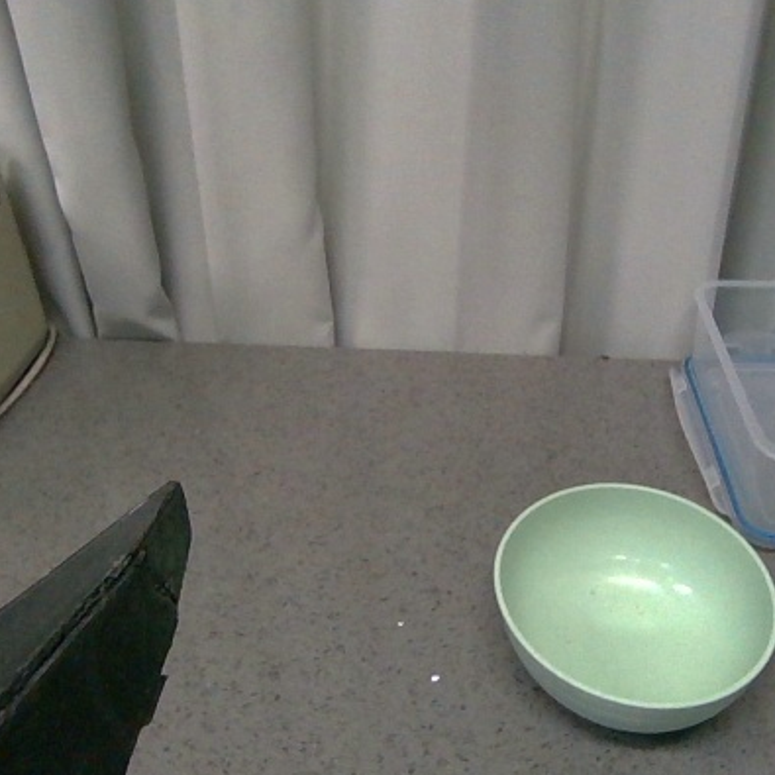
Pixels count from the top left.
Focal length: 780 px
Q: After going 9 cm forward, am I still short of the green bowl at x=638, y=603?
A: yes
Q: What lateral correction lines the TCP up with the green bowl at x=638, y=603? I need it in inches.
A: My estimate is 4.1 in right.
